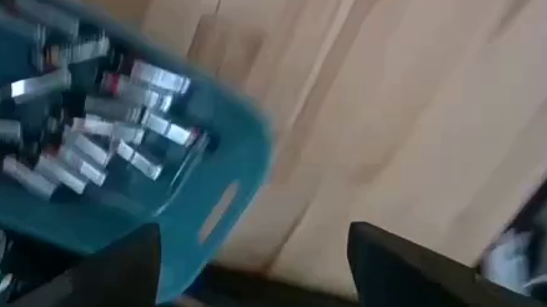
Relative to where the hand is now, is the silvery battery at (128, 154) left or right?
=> left
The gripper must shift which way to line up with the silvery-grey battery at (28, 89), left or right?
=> left
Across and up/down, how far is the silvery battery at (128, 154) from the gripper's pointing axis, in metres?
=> 0.077 left, 0.028 down
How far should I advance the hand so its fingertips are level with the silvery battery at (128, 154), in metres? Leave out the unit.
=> 0.169
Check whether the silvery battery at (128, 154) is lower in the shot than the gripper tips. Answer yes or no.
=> No
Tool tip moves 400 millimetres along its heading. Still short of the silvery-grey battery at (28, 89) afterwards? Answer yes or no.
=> No
